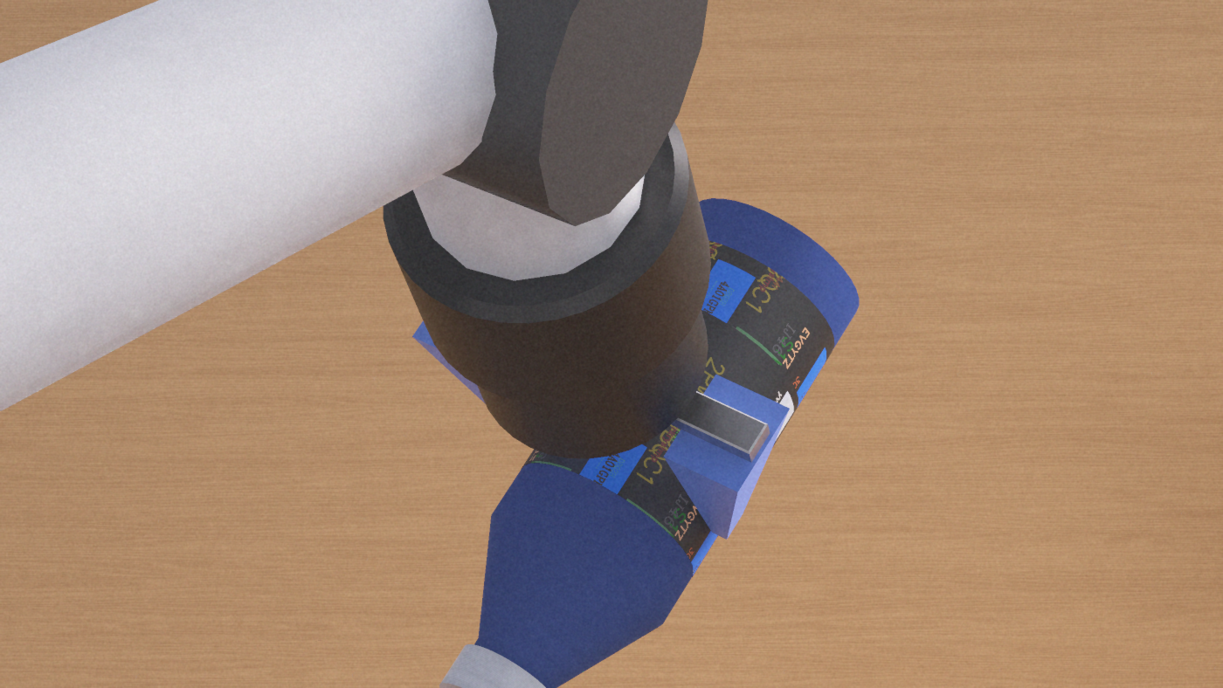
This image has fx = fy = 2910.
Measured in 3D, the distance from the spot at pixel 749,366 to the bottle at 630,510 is 6 centimetres.
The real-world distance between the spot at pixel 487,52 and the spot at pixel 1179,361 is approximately 202 centimetres.
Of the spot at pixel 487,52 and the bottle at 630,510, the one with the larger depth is the bottle at 630,510.
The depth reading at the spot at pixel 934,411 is 249 centimetres.
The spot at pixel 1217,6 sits 292 centimetres from the camera.
